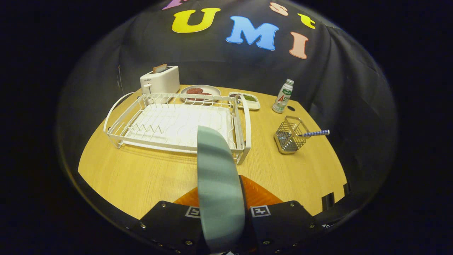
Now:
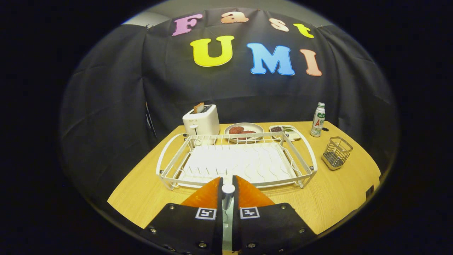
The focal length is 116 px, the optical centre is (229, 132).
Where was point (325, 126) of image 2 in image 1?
[292, 106]
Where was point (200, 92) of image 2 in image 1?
[168, 55]
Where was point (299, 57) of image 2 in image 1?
[286, 37]
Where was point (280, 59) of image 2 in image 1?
[262, 34]
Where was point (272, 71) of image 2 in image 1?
[250, 43]
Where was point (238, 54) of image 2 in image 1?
[218, 24]
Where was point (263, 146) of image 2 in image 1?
[213, 109]
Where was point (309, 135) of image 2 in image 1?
[271, 109]
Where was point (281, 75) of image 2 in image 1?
[258, 48]
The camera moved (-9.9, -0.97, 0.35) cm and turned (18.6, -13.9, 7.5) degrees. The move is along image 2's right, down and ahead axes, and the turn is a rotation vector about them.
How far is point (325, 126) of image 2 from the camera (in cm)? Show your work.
Match in image 1: (292, 106)
Lens distortion: too large to triangulate
Estimated depth ≈ 61.2 cm
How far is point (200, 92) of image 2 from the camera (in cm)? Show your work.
Match in image 1: (168, 55)
Lens distortion: too large to triangulate
Estimated depth ≈ 76.6 cm
